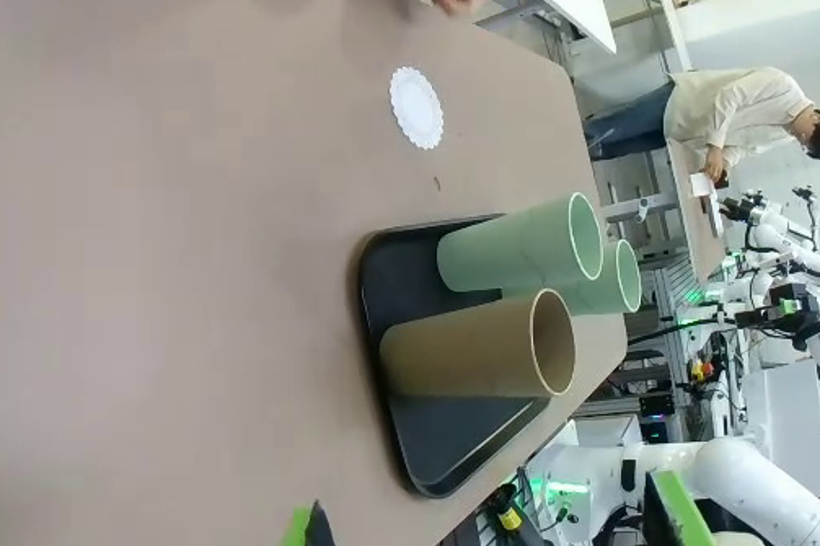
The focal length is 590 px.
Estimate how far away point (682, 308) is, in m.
2.492
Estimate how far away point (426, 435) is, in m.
0.556
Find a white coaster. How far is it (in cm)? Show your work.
Location: (416, 106)
Endpoints: (399, 67), (433, 147)
Span in the image = sqrt((433 - 399)**2 + (147 - 67)**2) = 87 px
True span ~ 9.8 cm
Distance = focal length * true span / span in the image = 590 * 9.8 / 87 = 66.5 cm
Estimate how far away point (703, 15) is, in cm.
361.3
